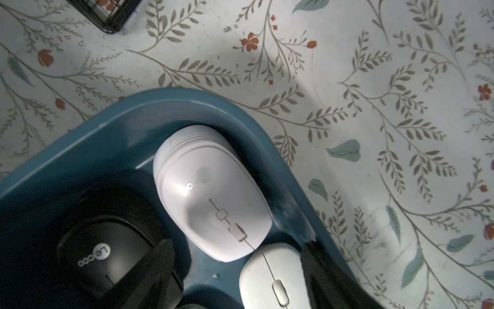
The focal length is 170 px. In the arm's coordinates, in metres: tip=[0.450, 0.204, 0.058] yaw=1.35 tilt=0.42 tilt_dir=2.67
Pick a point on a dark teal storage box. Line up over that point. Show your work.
Dark teal storage box: at (115, 142)
Spot straight below the gripper: (233, 212)
Error right in the image ≈ -0.064 m
Error up in the image ≈ 0.054 m
Image right, in the arm's axes = (cos(yaw), sin(yaw)) = (cos(1.35), sin(1.35)) = (0.219, 0.976)
Image up, in the arm's axes = (-sin(yaw), cos(yaw)) = (-0.976, 0.219)
Move = error right * image right + error up * image up = -0.064 * (0.219, 0.976) + 0.054 * (-0.976, 0.219) = (-0.067, -0.051) m
Target = tip + move = (0.450, 0.204) + (-0.067, -0.051) = (0.383, 0.153) m
Distance to move = sqrt((-0.067)^2 + (-0.051)^2) = 0.084 m
Already lined up (within 0.02 m)? 0.084 >= 0.02, so no
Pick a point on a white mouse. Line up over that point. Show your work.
White mouse: at (273, 288)
Spot straight below the gripper: (233, 212)
Error right in the image ≈ 0.026 m
Error up in the image ≈ -0.039 m
Image right, in the arm's axes = (cos(yaw), sin(yaw)) = (cos(1.35), sin(1.35)) = (0.219, 0.976)
Image up, in the arm's axes = (-sin(yaw), cos(yaw)) = (-0.976, 0.219)
Move = error right * image right + error up * image up = 0.026 * (0.219, 0.976) + (-0.039) * (-0.976, 0.219) = (0.044, 0.017) m
Target = tip + move = (0.450, 0.204) + (0.044, 0.017) = (0.494, 0.221) m
Distance to move = sqrt(0.044^2 + 0.017^2) = 0.047 m
Already lined up (within 0.02 m)? 0.047 >= 0.02, so no
